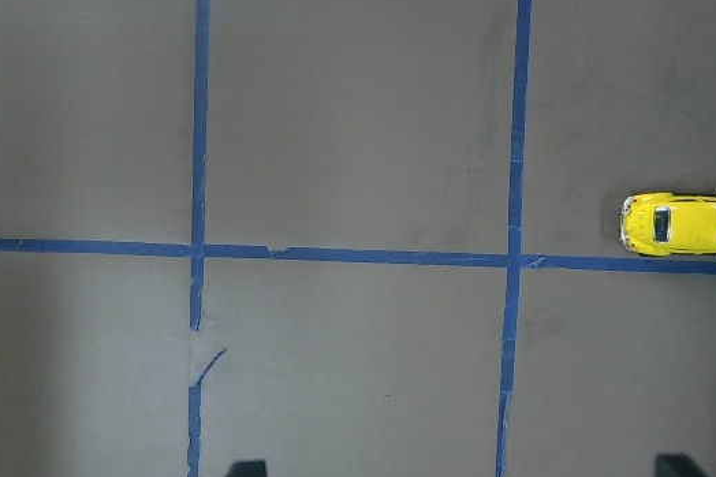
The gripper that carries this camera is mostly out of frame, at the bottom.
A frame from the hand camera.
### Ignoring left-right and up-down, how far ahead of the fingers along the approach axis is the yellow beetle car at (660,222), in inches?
11.7 in

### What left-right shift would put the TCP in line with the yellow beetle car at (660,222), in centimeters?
16.6 cm to the right

